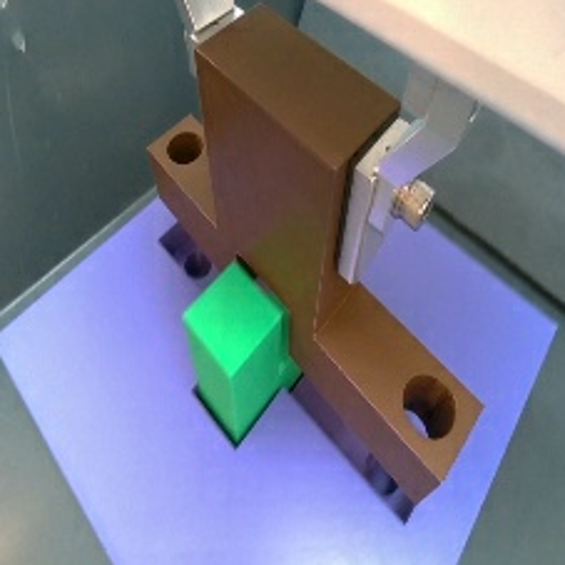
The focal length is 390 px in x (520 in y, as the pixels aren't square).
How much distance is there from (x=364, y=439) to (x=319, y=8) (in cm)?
33.4

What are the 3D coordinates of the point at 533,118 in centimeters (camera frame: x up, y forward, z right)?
(2.0, 6.5, 4.2)

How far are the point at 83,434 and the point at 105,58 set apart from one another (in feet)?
0.67

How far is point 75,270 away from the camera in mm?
231

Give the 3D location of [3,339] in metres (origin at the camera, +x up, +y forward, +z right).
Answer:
(-0.024, 0.208, -0.155)

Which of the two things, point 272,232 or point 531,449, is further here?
point 531,449

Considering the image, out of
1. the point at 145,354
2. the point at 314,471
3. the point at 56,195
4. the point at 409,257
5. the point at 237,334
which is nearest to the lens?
the point at 237,334

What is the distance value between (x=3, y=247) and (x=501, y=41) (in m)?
0.31

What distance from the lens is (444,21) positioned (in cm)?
6.7

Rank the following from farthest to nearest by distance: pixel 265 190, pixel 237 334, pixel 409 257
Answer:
pixel 409 257, pixel 237 334, pixel 265 190

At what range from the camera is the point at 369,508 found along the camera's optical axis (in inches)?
7.15

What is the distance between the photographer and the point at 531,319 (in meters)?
0.23

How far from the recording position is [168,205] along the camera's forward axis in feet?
0.71

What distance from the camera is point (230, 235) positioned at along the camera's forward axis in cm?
17.3

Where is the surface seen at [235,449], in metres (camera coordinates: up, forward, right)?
(-0.061, 0.190, -0.023)

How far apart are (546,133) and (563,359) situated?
278mm

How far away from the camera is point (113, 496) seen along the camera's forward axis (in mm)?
177

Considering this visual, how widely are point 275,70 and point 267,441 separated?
0.13 metres

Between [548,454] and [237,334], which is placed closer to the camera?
[237,334]

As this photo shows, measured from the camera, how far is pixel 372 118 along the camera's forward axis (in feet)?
0.36

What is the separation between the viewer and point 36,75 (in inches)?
9.81

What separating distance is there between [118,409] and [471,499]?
175 millimetres
